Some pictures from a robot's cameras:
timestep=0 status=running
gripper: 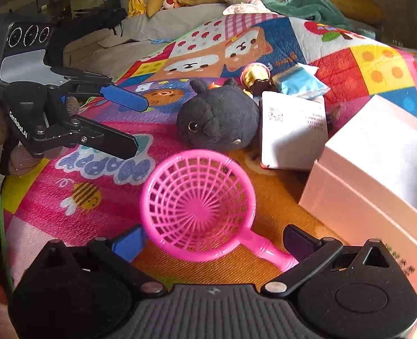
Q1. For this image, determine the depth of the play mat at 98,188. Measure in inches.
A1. 8.1

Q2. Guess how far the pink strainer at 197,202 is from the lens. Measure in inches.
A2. 5.7

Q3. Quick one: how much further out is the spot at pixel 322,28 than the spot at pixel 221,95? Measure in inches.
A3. 4.8

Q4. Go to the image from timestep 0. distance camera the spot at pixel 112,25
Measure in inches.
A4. 63.5

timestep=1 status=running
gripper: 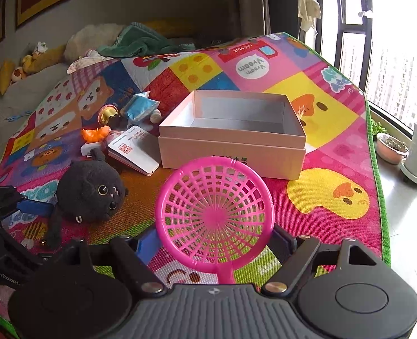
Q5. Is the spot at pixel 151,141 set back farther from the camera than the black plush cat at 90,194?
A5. yes

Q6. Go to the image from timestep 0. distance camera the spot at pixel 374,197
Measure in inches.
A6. 4.4

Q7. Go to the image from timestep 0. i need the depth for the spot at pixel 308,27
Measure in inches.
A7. 13.4

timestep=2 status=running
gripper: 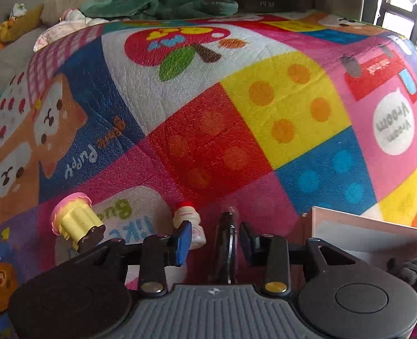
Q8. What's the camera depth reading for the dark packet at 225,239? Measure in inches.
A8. 6.9

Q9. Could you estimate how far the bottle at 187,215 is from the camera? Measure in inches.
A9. 7.5

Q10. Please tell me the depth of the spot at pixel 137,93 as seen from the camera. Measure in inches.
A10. 8.3

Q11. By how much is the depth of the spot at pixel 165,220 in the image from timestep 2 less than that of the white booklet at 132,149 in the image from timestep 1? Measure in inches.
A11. 3.8

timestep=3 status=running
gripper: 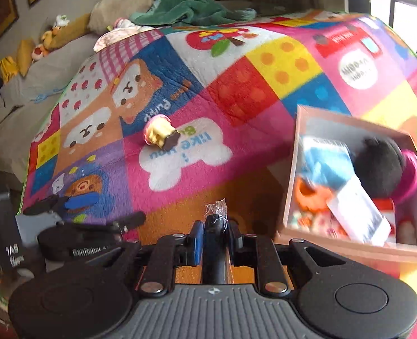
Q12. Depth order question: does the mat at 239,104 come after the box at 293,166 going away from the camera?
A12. yes

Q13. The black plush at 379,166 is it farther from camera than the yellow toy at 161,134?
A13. no

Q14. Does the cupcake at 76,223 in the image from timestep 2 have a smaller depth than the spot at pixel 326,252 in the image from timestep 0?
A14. no

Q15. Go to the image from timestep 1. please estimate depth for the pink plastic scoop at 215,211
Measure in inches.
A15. 5.1

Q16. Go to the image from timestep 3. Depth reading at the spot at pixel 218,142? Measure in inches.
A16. 13.6

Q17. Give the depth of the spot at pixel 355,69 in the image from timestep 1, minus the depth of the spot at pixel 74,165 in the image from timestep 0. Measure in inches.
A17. 73.0

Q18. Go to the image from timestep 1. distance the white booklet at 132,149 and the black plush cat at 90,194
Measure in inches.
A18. 5.2

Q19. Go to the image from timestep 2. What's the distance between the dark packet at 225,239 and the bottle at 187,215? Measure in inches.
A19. 1.6

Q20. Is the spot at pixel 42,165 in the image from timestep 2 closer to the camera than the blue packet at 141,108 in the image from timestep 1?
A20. yes

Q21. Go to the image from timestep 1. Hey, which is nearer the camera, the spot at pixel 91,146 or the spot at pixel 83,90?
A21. spot at pixel 91,146

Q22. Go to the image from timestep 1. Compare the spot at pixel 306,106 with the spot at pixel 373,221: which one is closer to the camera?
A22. spot at pixel 373,221

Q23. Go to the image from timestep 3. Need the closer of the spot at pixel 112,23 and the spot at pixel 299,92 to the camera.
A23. spot at pixel 299,92

